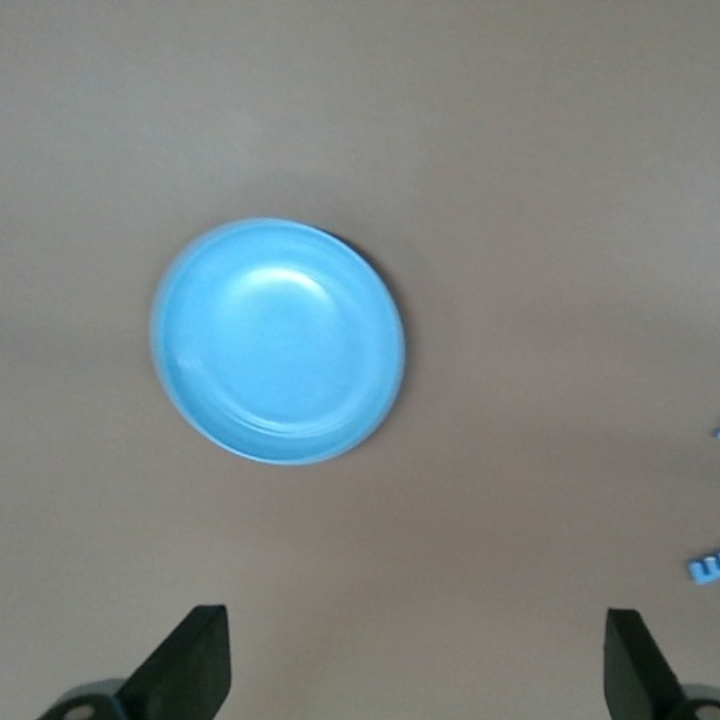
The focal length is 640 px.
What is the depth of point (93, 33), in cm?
47.8
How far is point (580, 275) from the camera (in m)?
0.523
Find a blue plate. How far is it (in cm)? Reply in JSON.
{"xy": [279, 341], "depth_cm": 53.3}
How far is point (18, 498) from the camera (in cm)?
57.9
